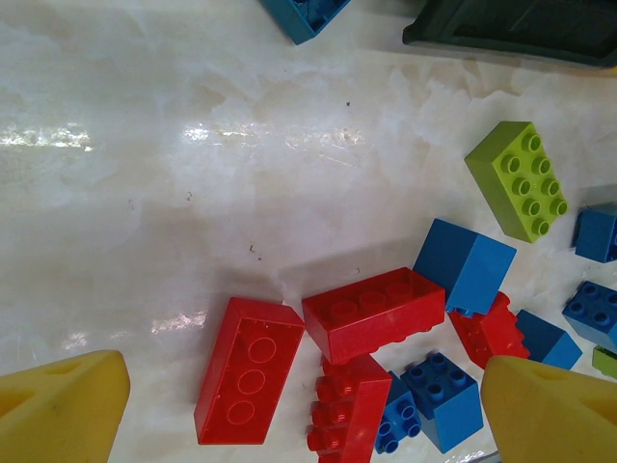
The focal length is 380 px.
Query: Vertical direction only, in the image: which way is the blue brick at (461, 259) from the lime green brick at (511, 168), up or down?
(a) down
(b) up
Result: a
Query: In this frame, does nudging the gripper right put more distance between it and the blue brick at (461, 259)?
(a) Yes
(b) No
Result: b
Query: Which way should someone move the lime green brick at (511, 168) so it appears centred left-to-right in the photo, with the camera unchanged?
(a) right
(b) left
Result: b
